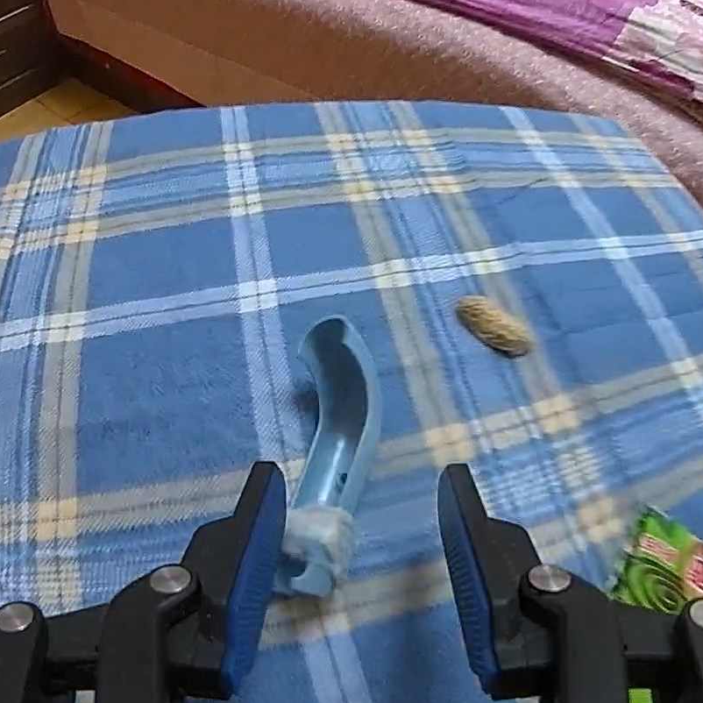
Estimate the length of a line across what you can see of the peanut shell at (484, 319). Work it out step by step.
True size ~ 3.0 cm
Edges: (457, 300), (529, 351)
Size in the image = sqrt((529 - 457)**2 + (351 - 300)**2) = 88 px
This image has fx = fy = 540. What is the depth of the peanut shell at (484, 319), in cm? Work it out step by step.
Depth = focal length * true size / size in the image = 540 * 3.0 / 88 = 18.4 cm
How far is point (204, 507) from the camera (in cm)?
13.6
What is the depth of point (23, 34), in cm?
107.6
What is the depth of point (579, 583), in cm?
7.6
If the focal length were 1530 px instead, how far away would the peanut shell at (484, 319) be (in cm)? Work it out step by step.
Depth = focal length * true size / size in the image = 1530 * 3.0 / 88 = 52.2 cm
